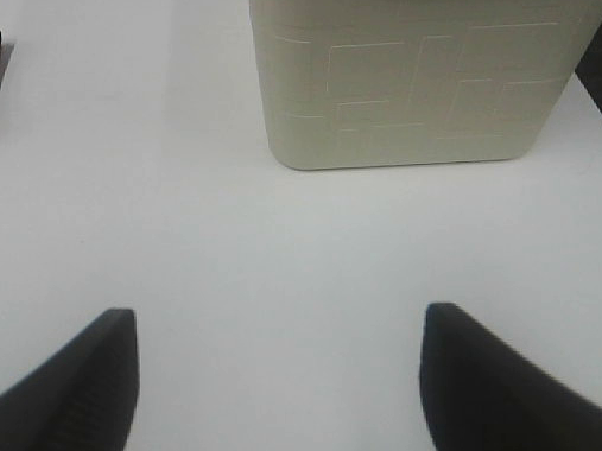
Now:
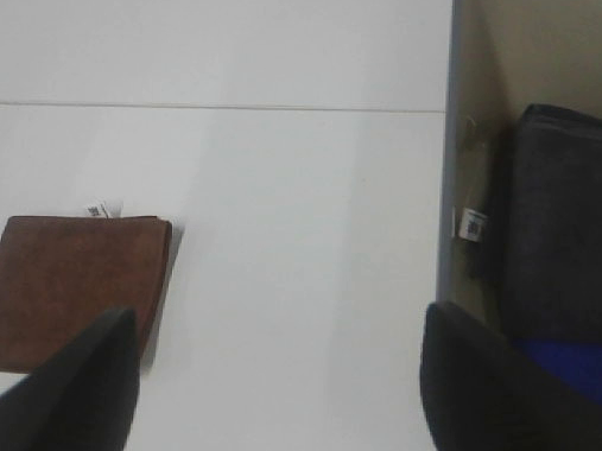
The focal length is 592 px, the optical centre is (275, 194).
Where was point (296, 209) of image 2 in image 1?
[126, 19]
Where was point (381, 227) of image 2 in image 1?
[205, 23]
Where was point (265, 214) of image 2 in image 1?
[96, 25]
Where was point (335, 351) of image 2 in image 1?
[172, 104]
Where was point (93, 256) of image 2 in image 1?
out of view
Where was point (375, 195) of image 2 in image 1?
[198, 4]
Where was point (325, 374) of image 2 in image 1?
[165, 119]
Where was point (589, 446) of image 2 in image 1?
on the gripper
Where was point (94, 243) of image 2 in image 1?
out of view
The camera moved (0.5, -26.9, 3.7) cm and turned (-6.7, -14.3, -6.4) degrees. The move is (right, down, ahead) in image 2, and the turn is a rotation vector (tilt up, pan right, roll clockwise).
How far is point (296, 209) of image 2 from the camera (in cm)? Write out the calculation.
In image 1: (126, 19)
Lens distortion: small
Corrected for the turn = (126, 19) rotated by (6.7, 14.3, 6.4) degrees = (298, -61)
Disparity in y = -61 - 209 = -270 px
Pixels from centre = -61 - 194 = -255 px
Depth = (focal length × move down - pixels from centre × move ahead) / disparity = (592 × (-26.9) - (-255) × 3.7) / (-270) = (-15924.8 - (-943.5)) / (-270) = -14981.3 / (-270) = 55.5 cm
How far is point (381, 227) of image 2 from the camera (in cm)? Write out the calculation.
In image 1: (205, 23)
Lens distortion: small
Corrected for the turn = (205, 23) rotated by (6.7, 14.3, 6.4) degrees = (378, -55)
Disparity in y = -55 - 227 = -282 px
Pixels from centre = -55 - 194 = -249 px
Depth = (focal length × move down - pixels from centre × move ahead) / disparity = (592 × (-26.9) - (-249) × 3.7) / (-282) = (-15924.8 - (-921.3)) / (-282) = -15003.5 / (-282) = 53.2 cm
